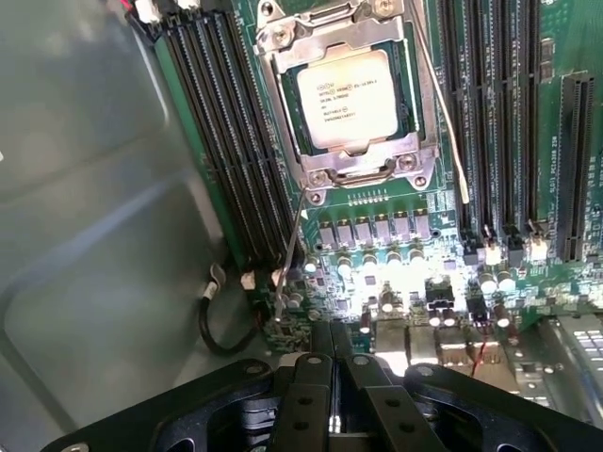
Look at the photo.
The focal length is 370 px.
What is the distance between the surface at (548,265) and the cpu located at (350,97), measured point to point, in millimetres? -> 141
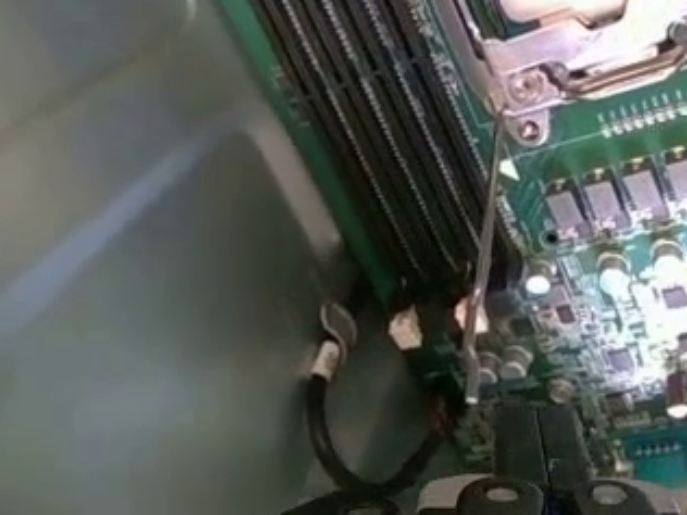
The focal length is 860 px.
What is the distance between the surface at (229,250) and the surface at (392,183), measured point to point, in millimetres? -> 48
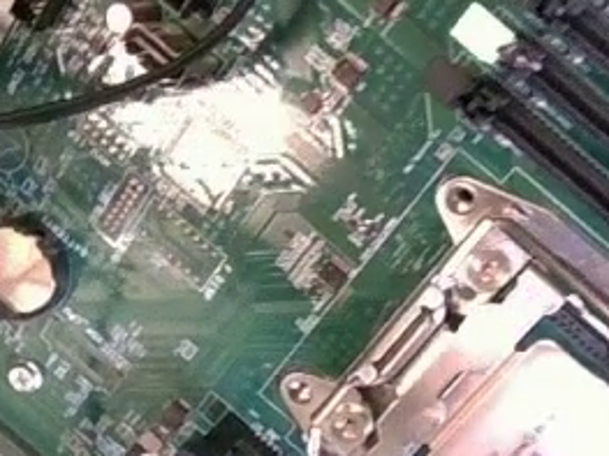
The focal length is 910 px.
What is the distance between the socket located at (376,383) and the board located at (376,186), measured point to point, in millimetres? -> 41
